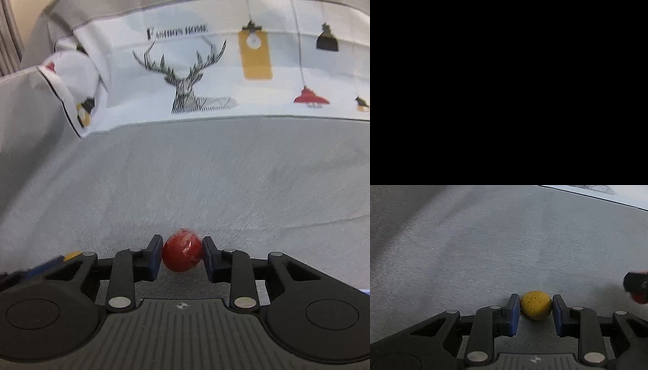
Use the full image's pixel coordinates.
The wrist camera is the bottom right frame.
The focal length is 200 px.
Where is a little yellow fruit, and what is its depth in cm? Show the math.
Location: (536, 305)
Edge pixels: (536, 290), (536, 320)
Size in pixels = 320 - 290 = 30 px
Real size: about 2.3 cm
Distance = focal length * real size / size in pixels = 200 * 2.3 / 30 = 15.3 cm
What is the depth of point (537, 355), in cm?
6.2
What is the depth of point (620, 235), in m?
0.297
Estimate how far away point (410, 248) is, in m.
0.190
